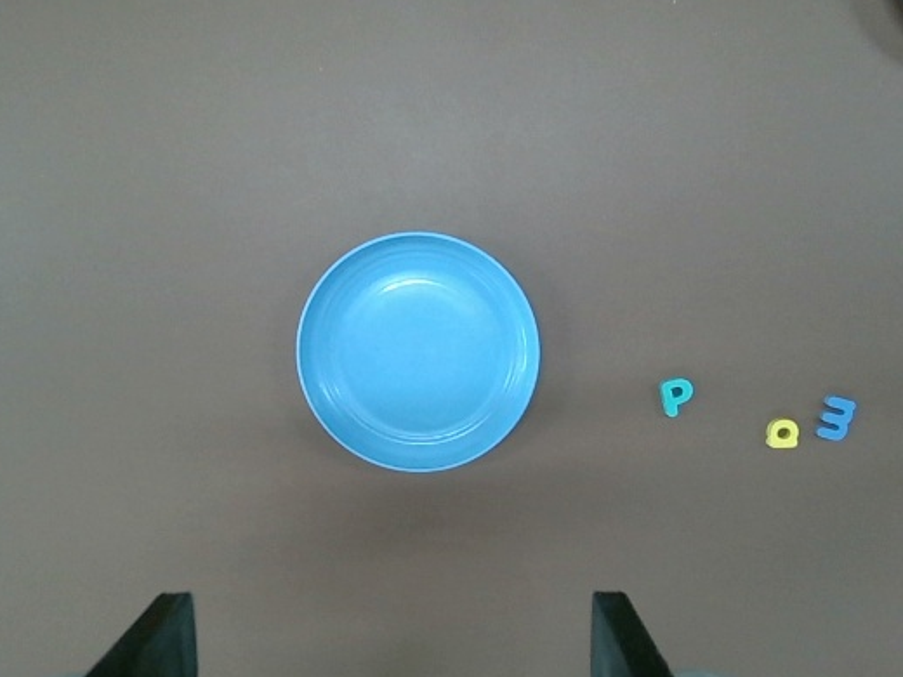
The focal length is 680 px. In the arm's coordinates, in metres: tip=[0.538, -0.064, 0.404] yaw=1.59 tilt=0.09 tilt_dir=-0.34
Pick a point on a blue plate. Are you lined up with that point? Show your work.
Blue plate: at (419, 341)
Going straight down, the gripper lands at: (441, 344)
Error right in the image ≈ -0.018 m
Error up in the image ≈ 0.002 m
Image right, in the arm's axes = (cos(yaw), sin(yaw)) = (cos(1.59), sin(1.59)) = (-0.019, 1.000)
Image up, in the arm's axes = (-sin(yaw), cos(yaw)) = (-1.000, -0.019)
Move = error right × image right + error up × image up = -0.018 × (-0.019, 1.000) + 0.002 × (-1.000, -0.019) = (-0.002, -0.018) m
Goal = tip + move = (0.538, -0.064) + (-0.002, -0.018) = (0.536, -0.082) m
Length of the move = √((-0.002)² + (-0.018)²) = 0.018 m
Lined up (within 0.02 m)? 0.018 < 0.02, so yes
